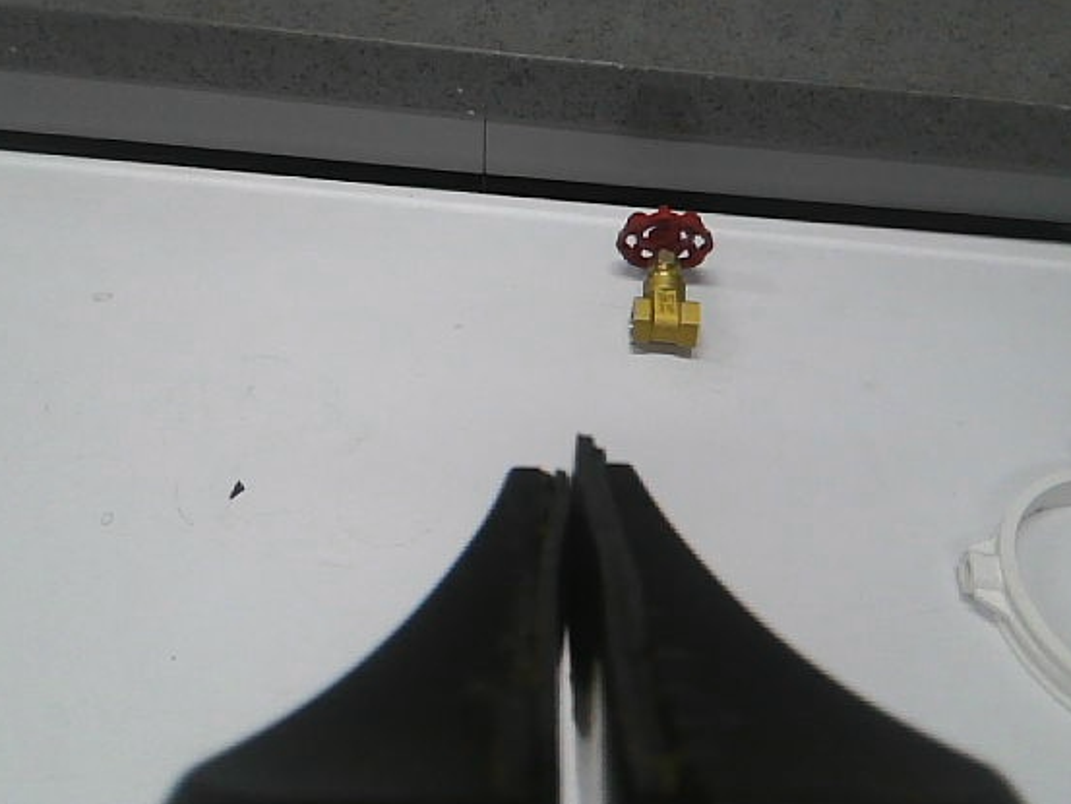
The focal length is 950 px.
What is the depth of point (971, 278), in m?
0.547
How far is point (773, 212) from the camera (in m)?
0.583
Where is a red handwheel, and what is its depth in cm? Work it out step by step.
Pixel: (674, 231)
Edges: (618, 236), (711, 236)
Apparent span = 711 - 618 = 93 px
Physical span ≈ 5.0 cm
Distance = focal length · physical span / apparent span = 950 · 5.0 / 93 = 51.1 cm
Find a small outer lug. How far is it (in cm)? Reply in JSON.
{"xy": [988, 574], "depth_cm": 39.2}
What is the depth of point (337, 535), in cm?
39.7
